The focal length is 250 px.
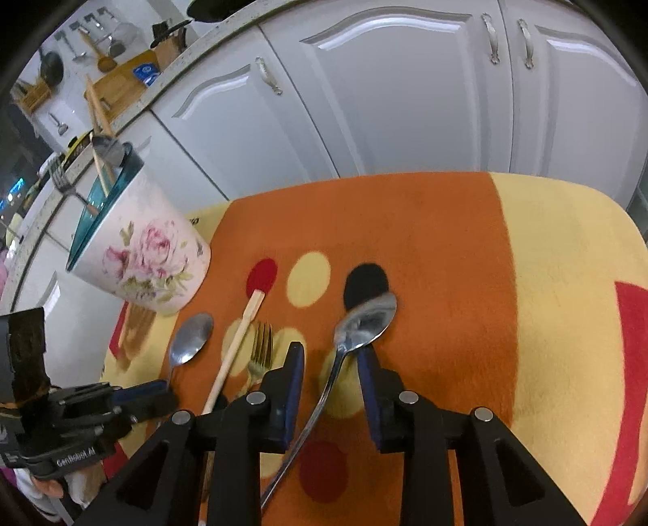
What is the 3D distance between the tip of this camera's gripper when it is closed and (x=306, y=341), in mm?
19

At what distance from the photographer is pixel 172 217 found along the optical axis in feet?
0.571

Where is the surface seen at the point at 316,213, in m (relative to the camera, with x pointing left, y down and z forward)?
(0.007, -0.060, 0.194)

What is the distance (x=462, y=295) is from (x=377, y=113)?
1.579ft

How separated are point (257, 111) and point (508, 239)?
0.601m

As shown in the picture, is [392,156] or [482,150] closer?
[482,150]

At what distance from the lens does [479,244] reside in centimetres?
12.8

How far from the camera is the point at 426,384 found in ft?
0.349

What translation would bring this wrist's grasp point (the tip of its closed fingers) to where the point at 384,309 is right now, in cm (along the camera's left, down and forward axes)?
(-3.0, -2.5, 0.1)

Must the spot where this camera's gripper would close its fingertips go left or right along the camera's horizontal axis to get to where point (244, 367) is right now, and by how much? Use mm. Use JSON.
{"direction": "left", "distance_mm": 54}

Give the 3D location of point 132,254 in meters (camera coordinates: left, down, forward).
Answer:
(0.144, -0.025, 0.143)

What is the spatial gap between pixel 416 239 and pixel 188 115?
2.375ft

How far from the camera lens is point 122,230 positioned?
0.130 meters

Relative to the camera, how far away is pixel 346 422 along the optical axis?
0.112 meters

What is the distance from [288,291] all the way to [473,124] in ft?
1.670

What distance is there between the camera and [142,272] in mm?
157

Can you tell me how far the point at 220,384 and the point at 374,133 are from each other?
55.3 centimetres

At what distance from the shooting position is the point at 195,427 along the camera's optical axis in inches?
2.53

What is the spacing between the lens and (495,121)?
331 mm

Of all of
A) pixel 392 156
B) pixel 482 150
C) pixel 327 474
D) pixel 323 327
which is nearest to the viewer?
pixel 327 474

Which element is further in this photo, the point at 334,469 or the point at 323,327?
the point at 323,327

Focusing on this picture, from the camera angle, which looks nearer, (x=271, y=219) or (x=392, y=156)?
(x=271, y=219)

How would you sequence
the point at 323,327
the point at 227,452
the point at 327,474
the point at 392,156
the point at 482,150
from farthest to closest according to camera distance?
the point at 392,156 → the point at 482,150 → the point at 323,327 → the point at 327,474 → the point at 227,452

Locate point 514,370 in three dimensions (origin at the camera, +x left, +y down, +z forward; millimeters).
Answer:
(-91, 40, 90)

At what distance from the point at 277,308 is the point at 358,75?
18.65 inches

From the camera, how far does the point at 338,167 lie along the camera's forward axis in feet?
1.963

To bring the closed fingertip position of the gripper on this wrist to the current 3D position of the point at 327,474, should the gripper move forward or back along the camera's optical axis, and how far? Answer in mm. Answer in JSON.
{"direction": "back", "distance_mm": 29}
